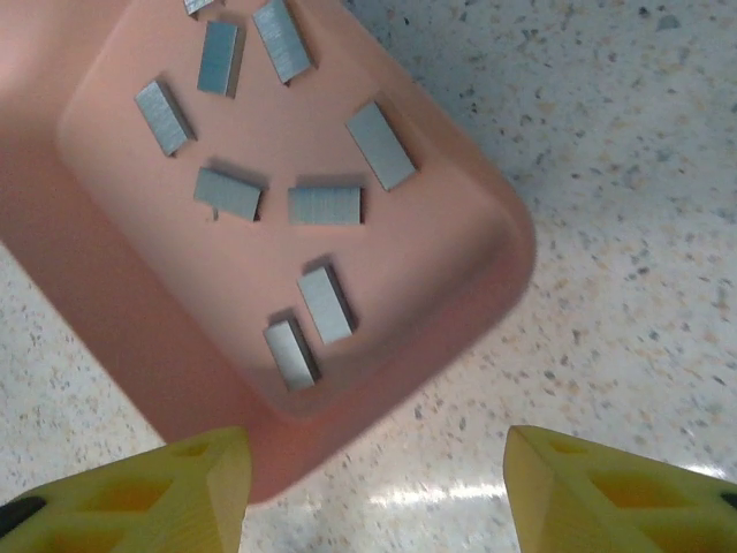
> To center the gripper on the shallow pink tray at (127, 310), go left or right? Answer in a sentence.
The shallow pink tray at (127, 310) lies to the gripper's left.
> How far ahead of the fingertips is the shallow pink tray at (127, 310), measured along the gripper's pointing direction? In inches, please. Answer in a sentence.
To be level with the shallow pink tray at (127, 310), the gripper must still advance 3 in.
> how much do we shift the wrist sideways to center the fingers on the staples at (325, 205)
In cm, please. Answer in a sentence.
Laterally, the staples at (325, 205) lies away from the gripper tips by 2 cm left.
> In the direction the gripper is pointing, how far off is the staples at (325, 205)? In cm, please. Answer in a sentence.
The forward distance from the fingertips along the gripper's axis to the staples at (325, 205) is 9 cm.
